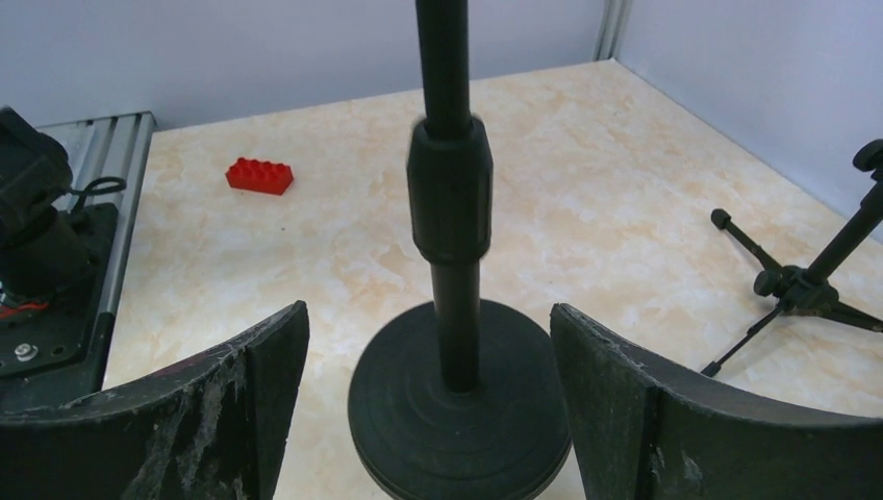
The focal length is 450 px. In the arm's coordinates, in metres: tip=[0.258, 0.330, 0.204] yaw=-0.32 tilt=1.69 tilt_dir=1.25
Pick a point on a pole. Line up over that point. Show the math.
Pole: pixel (447, 188)
Spot straight below the gripper: (429, 315)
Gap right in the image: about 0.004 m
Gap up in the image: about 0.003 m
Image right, in the arm's axes = (cos(yaw), sin(yaw)) = (cos(-0.32), sin(-0.32)) = (0.949, -0.315)
Image up, in the arm's axes = (-sin(yaw), cos(yaw)) = (0.315, 0.949)
Move = gap right * image right + gap up * image up = 0.004 * (0.949, -0.315) + 0.003 * (0.315, 0.949) = (0.005, 0.002) m
Target = tip + move = (0.258, 0.330) + (0.005, 0.002) = (0.263, 0.332) m
Distance to move = sqrt(0.005^2 + 0.002^2) = 0.005 m
Lined up to begin with (within 0.02 m)? 0.005 < 0.02, so yes
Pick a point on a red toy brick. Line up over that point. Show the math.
Red toy brick: pixel (258, 177)
Spot straight below the gripper: (429, 315)
Gap right in the image: about -0.188 m
Gap up in the image: about 0.320 m
Image right, in the arm's axes = (cos(yaw), sin(yaw)) = (cos(-0.32), sin(-0.32)) = (0.949, -0.315)
Image up, in the arm's axes = (-sin(yaw), cos(yaw)) = (0.315, 0.949)
Move = gap right * image right + gap up * image up = -0.188 * (0.949, -0.315) + 0.320 * (0.315, 0.949) = (-0.078, 0.363) m
Target = tip + move = (0.258, 0.330) + (-0.078, 0.363) = (0.180, 0.693) m
Distance to move = sqrt((-0.078)^2 + 0.363^2) = 0.371 m
Lined up to begin with (within 0.02 m)? 0.371 >= 0.02, so no
